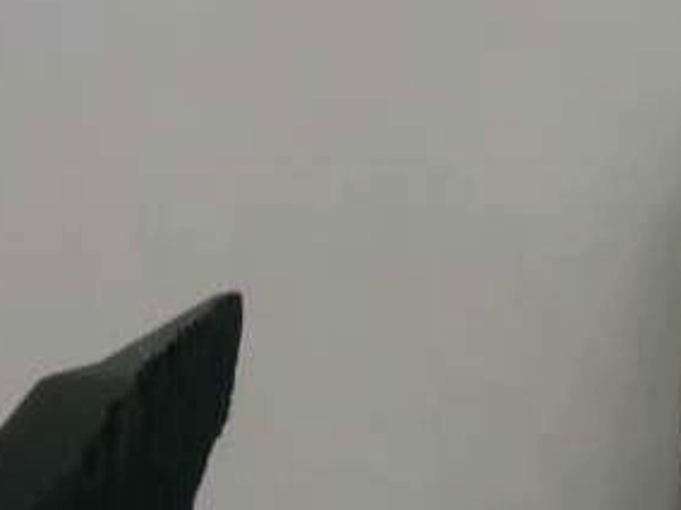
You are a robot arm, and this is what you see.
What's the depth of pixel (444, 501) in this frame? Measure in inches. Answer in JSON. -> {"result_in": 20.0}
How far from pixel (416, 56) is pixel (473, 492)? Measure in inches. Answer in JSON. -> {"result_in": 8.5}
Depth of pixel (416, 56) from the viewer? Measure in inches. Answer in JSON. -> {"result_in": 18.8}
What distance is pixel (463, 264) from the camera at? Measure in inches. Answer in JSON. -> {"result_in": 19.2}
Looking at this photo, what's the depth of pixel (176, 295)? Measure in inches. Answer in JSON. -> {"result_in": 20.3}
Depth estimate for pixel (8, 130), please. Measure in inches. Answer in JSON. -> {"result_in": 20.3}
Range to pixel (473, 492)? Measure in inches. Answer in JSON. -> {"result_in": 19.9}
